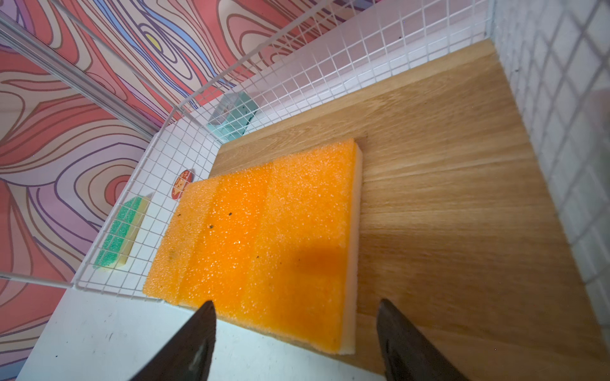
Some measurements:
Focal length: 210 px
Which of the two, pixel (476, 193) or pixel (455, 57), is further from the camera? Reply in plain English.
Pixel (455, 57) lies farther out.
camera to pixel (486, 60) distance pls
Reply in plain English.
Close to 13.6 centimeters.
distance from camera to pixel (69, 62)? Reply in plain English.
51.5 centimeters or so.
How far away does pixel (148, 68) sit from the point where this was shot? Reply in plain English.
The camera is 48.7 centimeters from pixel (148, 68).
I want to know how far pixel (118, 51) is from the camera. Reply in plain English.
About 46.7 centimeters from the camera.
depth from camera for pixel (63, 203)
Reply in plain English.
50.2 centimeters or so.
